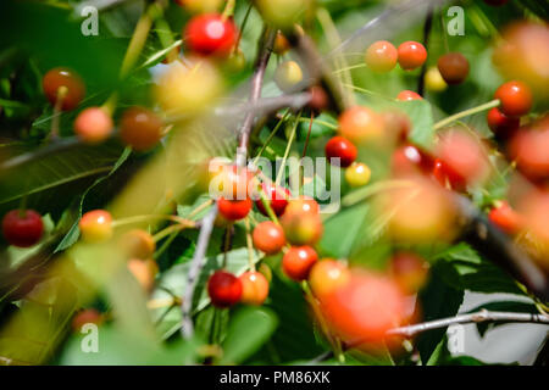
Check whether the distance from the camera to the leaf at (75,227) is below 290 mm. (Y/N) N
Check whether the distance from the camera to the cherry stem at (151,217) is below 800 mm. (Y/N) Y
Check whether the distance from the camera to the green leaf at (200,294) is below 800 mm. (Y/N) Y
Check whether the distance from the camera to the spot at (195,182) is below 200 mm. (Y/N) N
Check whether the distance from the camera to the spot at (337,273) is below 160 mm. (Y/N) N
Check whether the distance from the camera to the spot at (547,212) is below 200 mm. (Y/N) N
